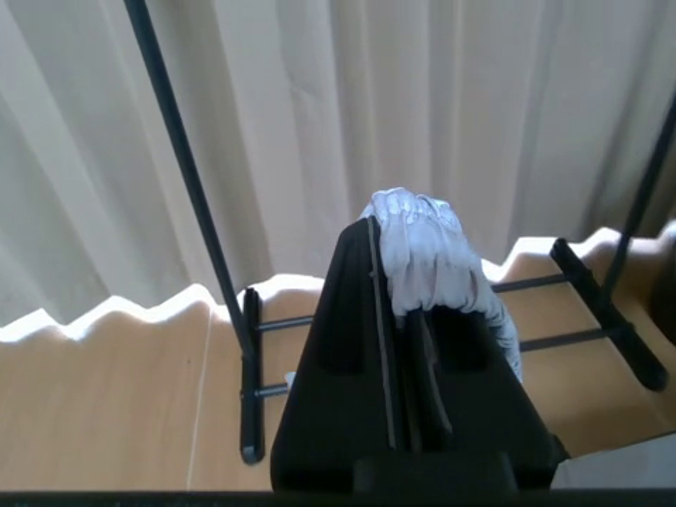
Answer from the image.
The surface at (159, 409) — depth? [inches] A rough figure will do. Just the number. 36
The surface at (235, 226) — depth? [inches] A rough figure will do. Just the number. 39
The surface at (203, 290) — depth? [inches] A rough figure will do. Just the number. 43
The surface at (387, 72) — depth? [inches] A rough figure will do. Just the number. 31
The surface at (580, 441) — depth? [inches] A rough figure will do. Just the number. 31
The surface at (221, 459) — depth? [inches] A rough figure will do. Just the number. 32
